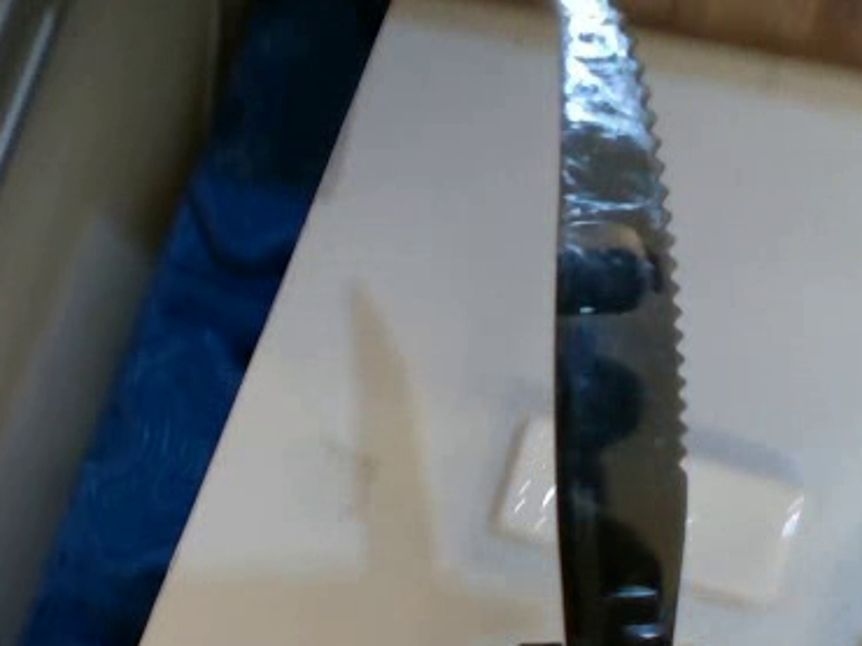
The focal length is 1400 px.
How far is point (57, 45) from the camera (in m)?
0.50
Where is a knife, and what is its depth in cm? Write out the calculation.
Position in the image: (618, 385)
Edge pixels: (555, 372), (679, 368)
Size in pixels = √((679 − 555)² + (372 − 368)²) = 124 px
Actual size ≈ 1.5 cm
Distance from the camera = focal length × actual size / size in pixels = 1400 × 1.5 / 124 = 16.9 cm
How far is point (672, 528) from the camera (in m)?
0.17
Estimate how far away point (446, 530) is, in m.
0.39
